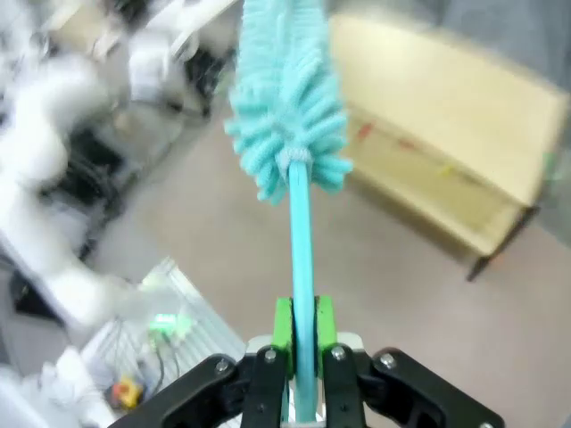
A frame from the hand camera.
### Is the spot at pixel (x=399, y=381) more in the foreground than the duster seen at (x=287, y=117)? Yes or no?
yes

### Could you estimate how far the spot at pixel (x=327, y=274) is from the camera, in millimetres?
665 millimetres

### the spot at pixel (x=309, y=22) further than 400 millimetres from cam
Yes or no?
no

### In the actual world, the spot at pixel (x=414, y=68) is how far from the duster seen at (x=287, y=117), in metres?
0.303 metres

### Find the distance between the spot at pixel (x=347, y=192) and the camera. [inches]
28.0 inches

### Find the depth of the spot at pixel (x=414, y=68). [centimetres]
36.5 centimetres

